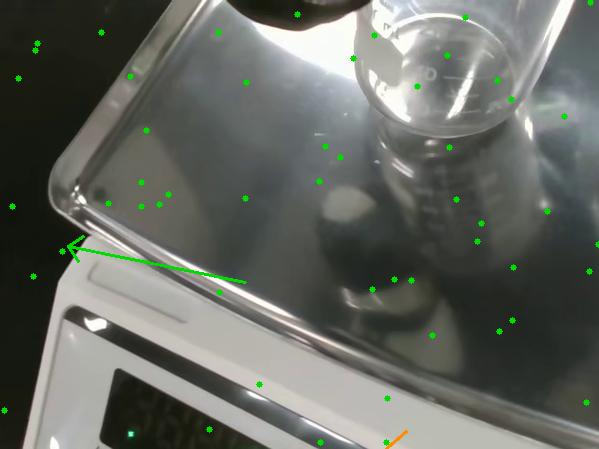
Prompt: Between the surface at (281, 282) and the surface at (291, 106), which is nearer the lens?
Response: The surface at (281, 282).

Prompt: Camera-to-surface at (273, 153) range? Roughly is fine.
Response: Roughly 18 cm.

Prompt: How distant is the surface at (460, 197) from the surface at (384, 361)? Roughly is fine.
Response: Roughly 5 cm.

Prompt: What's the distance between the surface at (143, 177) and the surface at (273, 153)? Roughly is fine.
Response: Roughly 4 cm.

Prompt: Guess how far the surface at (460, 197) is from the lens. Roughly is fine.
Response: Roughly 16 cm.

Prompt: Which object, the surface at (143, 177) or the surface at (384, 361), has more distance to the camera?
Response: The surface at (143, 177).

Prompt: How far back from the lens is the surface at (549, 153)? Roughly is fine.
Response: Roughly 16 cm.

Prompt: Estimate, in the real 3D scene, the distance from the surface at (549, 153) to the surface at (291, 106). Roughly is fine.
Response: Roughly 8 cm.

